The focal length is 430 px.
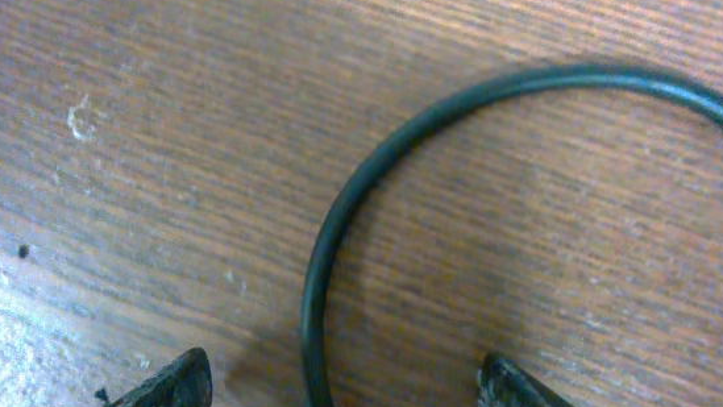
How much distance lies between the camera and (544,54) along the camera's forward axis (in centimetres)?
11.0

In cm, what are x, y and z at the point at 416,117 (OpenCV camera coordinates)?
(1.3, -2.1, 10.6)

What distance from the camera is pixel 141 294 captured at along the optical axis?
0.104 m

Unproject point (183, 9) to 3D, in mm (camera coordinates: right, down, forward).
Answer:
(-48, -52, 115)

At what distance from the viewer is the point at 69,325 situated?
10.4cm

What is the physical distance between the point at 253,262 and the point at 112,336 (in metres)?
0.040

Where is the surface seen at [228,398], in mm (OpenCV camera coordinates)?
(-32, 47, 100)

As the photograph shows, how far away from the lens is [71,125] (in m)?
0.111

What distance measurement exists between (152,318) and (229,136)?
0.050m

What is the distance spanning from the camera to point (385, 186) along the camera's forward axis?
10.6 centimetres

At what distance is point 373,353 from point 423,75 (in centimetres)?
7.0

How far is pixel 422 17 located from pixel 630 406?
0.106 metres

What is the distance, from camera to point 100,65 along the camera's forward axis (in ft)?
0.373

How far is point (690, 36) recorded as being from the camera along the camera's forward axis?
110 mm

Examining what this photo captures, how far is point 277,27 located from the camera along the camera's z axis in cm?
11.4

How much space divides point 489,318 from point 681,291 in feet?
0.148

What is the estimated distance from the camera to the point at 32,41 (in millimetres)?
115

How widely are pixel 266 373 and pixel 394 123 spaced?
2.71 inches
